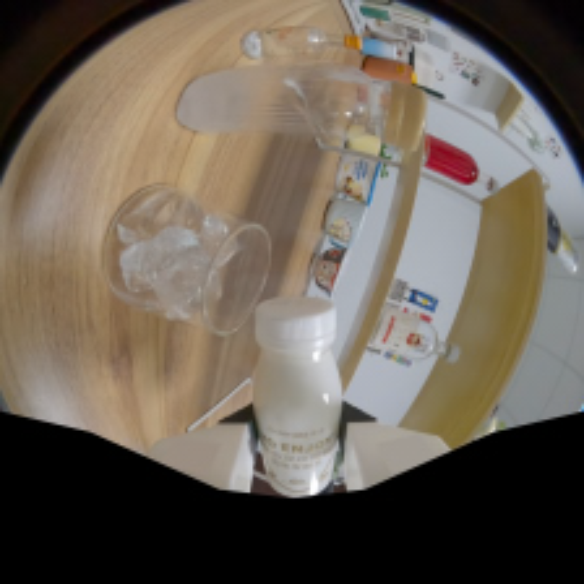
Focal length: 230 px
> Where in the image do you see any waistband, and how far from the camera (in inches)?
This photo doesn't show any waistband.
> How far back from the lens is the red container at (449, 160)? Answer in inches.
About 5.7 inches
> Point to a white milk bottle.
(295, 392)
